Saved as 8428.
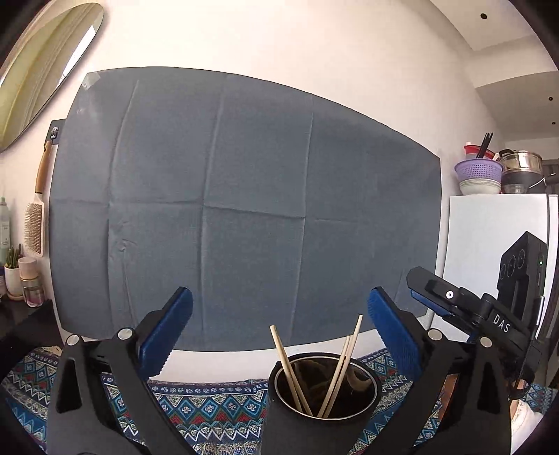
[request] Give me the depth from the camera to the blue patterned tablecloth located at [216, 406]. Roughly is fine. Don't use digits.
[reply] twenty-four centimetres
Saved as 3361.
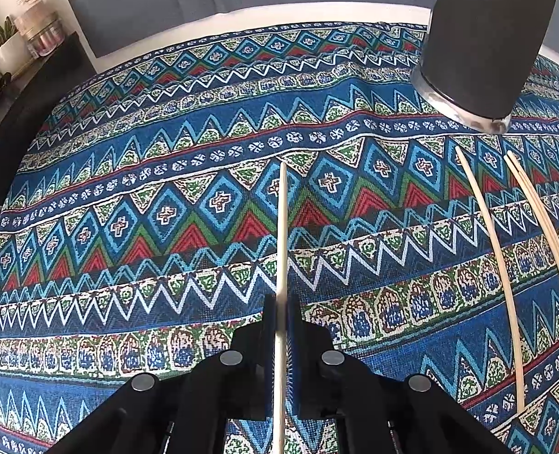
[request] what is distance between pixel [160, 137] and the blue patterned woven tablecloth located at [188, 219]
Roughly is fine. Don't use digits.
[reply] nine centimetres
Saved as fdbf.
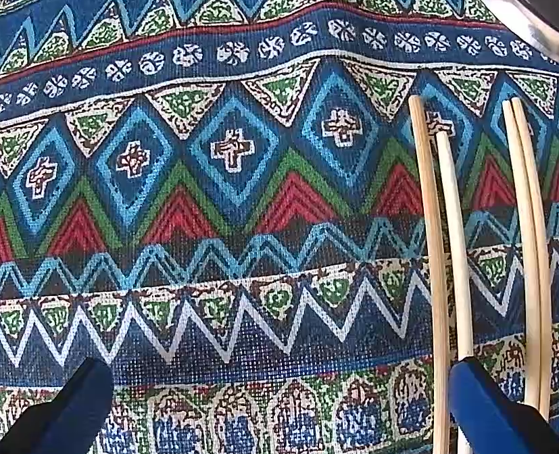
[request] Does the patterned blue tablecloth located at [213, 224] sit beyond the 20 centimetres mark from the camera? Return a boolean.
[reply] false
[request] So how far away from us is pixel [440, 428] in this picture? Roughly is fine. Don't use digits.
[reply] eleven centimetres
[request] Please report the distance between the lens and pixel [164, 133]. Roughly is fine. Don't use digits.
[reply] fourteen centimetres
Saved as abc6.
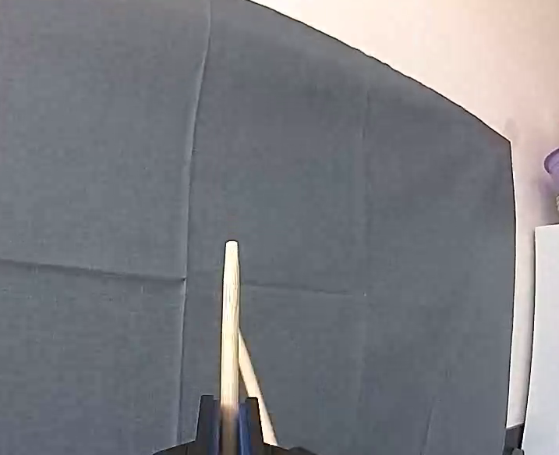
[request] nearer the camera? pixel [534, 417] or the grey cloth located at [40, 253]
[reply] the grey cloth located at [40, 253]
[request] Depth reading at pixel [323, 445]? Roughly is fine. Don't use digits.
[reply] forty-seven centimetres
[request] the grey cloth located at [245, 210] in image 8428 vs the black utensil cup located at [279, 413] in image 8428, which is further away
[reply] the grey cloth
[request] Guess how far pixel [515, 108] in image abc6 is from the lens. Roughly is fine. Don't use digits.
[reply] eighty-four centimetres
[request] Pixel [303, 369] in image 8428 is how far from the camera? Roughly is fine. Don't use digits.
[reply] twenty centimetres
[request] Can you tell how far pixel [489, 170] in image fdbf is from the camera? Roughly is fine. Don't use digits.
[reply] fourteen centimetres
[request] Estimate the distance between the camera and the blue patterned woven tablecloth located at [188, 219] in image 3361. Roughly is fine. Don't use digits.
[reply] seventeen centimetres
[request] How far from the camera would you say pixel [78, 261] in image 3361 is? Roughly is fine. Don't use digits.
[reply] seventeen centimetres
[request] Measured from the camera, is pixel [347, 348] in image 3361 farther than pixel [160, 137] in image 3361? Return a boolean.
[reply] false
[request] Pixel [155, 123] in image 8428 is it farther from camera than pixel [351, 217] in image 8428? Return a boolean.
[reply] false
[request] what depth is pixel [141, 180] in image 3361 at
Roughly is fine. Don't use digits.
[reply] nineteen centimetres
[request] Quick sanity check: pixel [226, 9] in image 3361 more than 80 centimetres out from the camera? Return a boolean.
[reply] false
